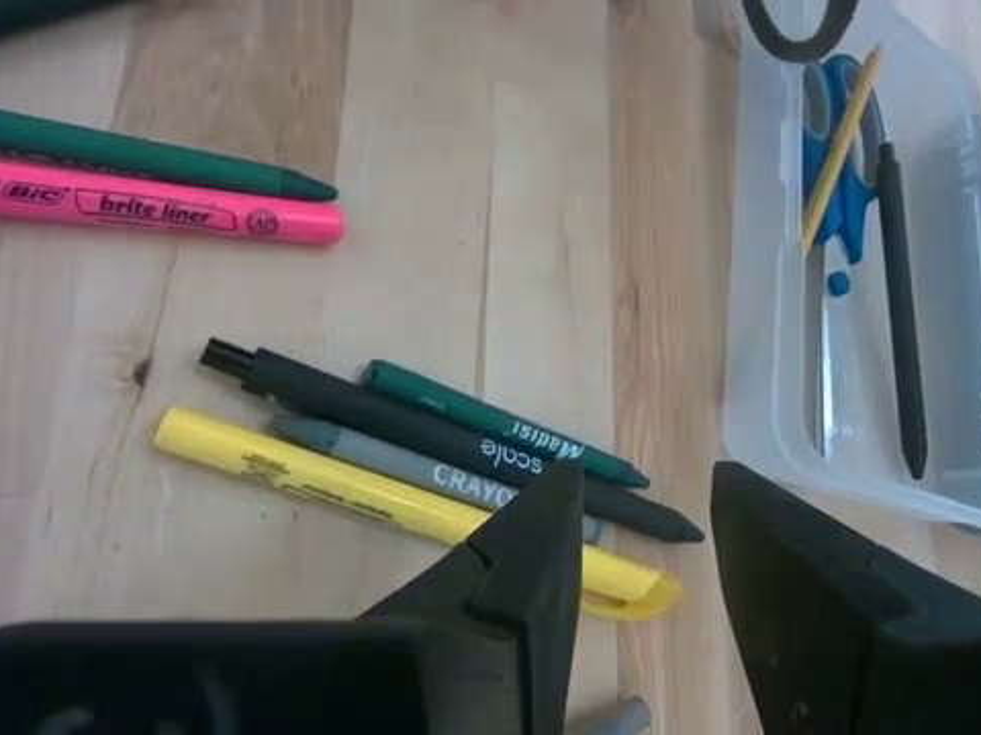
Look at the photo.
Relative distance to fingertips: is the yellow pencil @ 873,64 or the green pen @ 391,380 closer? That would be the green pen.
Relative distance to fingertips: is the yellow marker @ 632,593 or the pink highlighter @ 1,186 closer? That would be the yellow marker.
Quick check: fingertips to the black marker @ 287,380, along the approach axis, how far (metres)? About 0.04 m, forward only.
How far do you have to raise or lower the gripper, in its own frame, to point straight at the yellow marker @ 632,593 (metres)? For the arm to point straight at the yellow marker @ 632,593, its up/down shift in the gripper's frame is 0.06 m down.
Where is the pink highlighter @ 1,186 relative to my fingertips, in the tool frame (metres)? The fingertips will meet the pink highlighter @ 1,186 after a gripper-frame move of 0.12 m to the left, 0.05 m up and 0.03 m forward.
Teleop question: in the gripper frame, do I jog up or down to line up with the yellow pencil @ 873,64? In the gripper frame, the vertical direction toward the yellow pencil @ 873,64 is up.
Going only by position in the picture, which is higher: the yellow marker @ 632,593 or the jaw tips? In the picture, the jaw tips appear higher than the yellow marker @ 632,593.
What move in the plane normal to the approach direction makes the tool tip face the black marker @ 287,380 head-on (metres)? Shift 0.08 m to the left and 0.00 m up.
